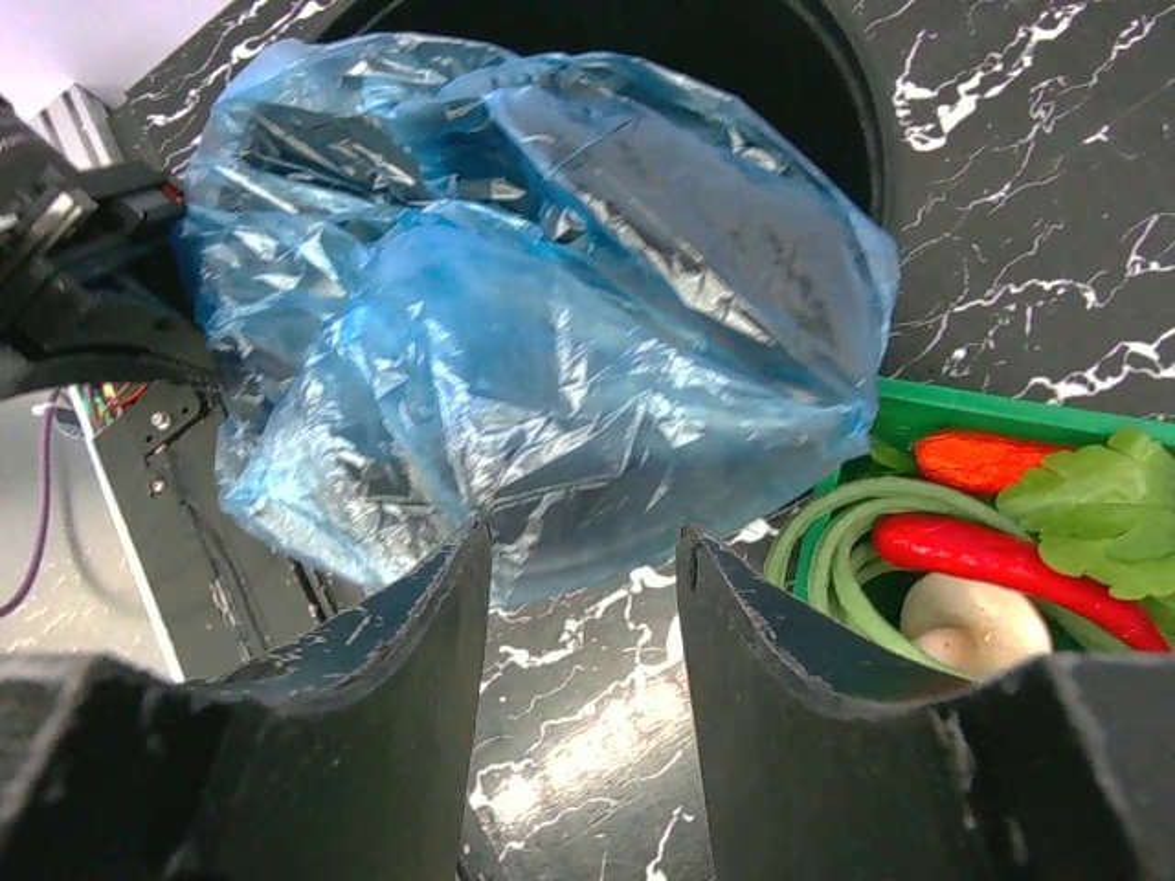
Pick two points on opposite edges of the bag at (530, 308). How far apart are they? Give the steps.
Actual size ~ 15.9 cm
Opposite edges: (500, 606), (557, 53)
Size in pixels = sqrt((557 - 500)**2 + (606 - 53)**2) = 556 px
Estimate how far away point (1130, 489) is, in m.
0.352
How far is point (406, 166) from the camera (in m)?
0.248
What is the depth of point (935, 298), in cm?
45.4
